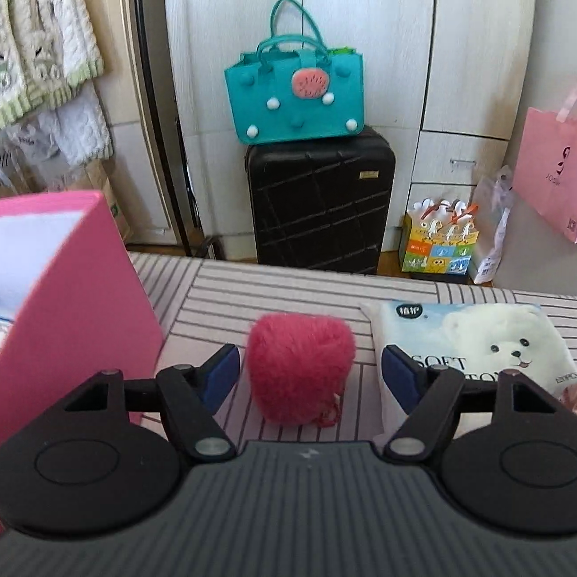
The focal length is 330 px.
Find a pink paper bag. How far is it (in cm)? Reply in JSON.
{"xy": [563, 169], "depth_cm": 58.1}
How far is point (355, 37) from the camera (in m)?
0.684
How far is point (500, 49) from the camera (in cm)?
67.0
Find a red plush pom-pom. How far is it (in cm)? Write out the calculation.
Pixel: (299, 357)
Endpoints: (295, 425), (303, 314)
Size in the image = √((303 − 295)² + (425 − 314)²) = 111 px
True size ≈ 5.7 cm
Distance from the camera = focal length × true size ÷ size in the image = 330 × 5.7 ÷ 111 = 16.9 cm
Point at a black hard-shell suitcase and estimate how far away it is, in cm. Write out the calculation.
Pixel: (322, 195)
Endpoints: (252, 216), (390, 197)
Size in the image = √((390 − 252)² + (216 − 197)²) = 139 px
True size ≈ 34.2 cm
Distance from the camera = focal length × true size ÷ size in the image = 330 × 34.2 ÷ 139 = 81.2 cm
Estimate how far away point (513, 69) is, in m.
0.708
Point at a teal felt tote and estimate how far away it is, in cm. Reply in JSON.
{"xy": [306, 92], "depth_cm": 62.1}
